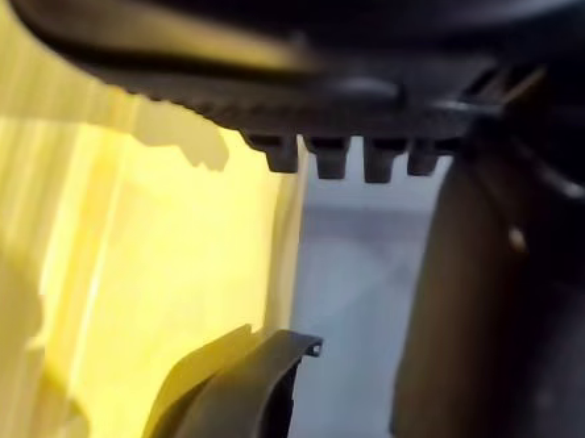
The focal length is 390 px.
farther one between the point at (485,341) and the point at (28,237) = the point at (28,237)
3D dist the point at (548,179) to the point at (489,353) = 23 mm
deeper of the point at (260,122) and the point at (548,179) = the point at (260,122)
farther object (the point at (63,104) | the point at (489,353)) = the point at (63,104)
